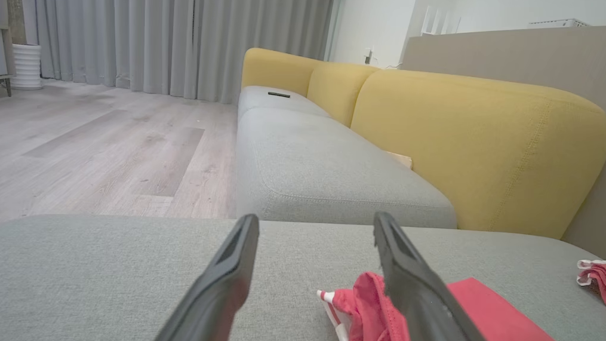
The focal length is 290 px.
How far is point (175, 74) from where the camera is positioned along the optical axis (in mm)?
3479

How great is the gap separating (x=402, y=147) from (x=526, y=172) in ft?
1.71

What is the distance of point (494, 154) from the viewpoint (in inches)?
29.44

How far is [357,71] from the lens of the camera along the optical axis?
1.82m

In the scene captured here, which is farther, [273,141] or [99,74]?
[99,74]

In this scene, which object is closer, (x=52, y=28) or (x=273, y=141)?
(x=273, y=141)

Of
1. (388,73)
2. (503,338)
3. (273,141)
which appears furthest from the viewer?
(388,73)

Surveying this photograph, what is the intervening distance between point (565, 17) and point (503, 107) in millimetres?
812

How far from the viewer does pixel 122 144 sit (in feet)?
5.62

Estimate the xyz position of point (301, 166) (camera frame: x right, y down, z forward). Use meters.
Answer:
(-0.004, -0.010, 0.765)

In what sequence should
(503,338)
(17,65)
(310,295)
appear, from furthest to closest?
1. (17,65)
2. (310,295)
3. (503,338)

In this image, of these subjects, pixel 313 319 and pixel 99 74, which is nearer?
pixel 313 319

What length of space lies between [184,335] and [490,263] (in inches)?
19.06

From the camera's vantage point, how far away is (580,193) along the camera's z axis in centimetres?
73.2

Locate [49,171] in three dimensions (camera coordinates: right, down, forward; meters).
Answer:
(-1.087, 0.002, 1.261)

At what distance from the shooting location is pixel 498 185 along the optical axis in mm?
730

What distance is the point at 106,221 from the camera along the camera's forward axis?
0.40 metres

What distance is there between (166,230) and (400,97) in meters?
1.13

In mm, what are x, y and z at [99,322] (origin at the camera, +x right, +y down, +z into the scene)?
(-169, 126, 232)

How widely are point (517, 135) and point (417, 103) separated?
46.9 cm

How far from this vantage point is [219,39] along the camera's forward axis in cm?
345.0

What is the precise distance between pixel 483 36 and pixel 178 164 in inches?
61.98

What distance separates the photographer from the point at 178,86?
3.53 m
